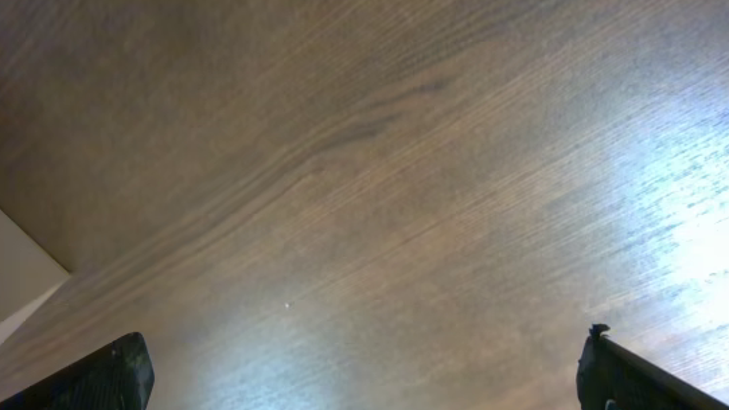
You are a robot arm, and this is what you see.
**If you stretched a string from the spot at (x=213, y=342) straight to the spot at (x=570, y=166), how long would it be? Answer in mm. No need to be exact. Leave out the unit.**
300

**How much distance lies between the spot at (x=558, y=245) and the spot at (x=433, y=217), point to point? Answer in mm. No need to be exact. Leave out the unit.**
83

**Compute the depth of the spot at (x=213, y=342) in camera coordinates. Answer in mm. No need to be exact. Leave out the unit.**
360

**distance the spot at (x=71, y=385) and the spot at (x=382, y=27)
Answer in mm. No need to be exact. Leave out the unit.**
229

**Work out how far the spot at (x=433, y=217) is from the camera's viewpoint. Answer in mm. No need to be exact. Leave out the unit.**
289

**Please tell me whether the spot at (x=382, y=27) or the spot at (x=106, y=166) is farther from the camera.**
spot at (x=106, y=166)

